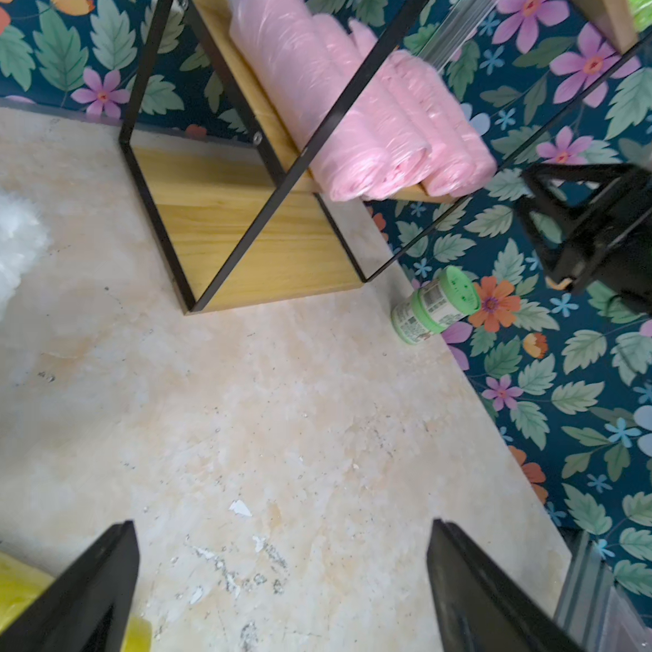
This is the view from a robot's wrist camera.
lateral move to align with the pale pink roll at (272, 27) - Left 0.4in.
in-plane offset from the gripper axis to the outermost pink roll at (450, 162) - Right 5.9in; up 2.5in.
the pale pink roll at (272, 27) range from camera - 9.8in.
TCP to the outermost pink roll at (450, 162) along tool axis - 12.3in.
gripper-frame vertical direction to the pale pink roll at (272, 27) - Up.
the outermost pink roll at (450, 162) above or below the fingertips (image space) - Above.
